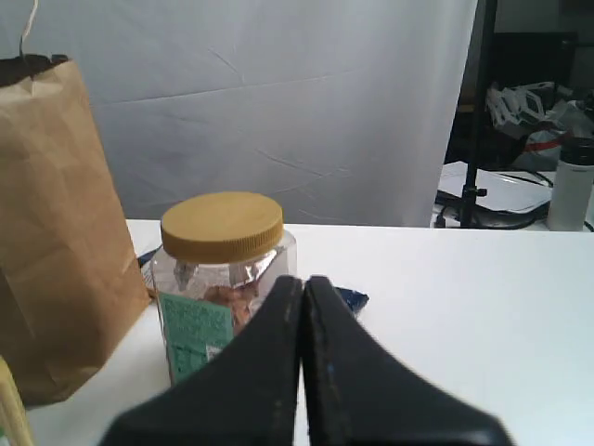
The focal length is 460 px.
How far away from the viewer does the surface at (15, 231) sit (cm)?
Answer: Roughly 29cm.
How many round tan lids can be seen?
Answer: One
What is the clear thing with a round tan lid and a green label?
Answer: A plastic jar
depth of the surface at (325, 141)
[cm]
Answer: Roughly 98cm.
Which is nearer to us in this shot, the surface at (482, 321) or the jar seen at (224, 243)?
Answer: The jar seen at (224, 243).
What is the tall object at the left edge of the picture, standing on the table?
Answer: It is a brown paper bag.
